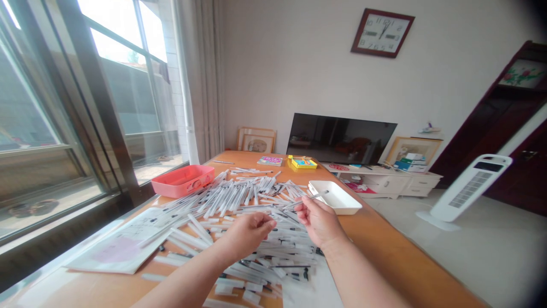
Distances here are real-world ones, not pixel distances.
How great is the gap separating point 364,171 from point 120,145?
2303mm

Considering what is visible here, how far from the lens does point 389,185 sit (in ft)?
6.31

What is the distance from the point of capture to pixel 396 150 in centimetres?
217.6

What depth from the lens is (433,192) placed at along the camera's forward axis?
228.5 cm

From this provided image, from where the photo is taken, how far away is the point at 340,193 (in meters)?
0.56

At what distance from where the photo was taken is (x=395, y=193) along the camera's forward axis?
2023mm

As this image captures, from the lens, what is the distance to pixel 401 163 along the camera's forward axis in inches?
82.96

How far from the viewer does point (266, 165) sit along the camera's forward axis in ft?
3.07

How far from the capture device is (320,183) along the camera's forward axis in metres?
0.63

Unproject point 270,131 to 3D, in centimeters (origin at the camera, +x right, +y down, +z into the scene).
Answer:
(-6.1, -45.9, 176.0)

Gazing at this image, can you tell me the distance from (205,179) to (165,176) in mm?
149

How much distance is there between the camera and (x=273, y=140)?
1.84m

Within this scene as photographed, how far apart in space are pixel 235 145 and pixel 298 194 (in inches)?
62.64

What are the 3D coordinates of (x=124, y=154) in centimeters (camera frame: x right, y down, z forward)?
(-80.3, -2.8, 73.3)

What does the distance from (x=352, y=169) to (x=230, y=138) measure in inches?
67.64

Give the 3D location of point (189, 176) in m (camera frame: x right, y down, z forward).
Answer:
(-0.399, 0.117, 0.634)

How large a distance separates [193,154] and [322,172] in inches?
43.18
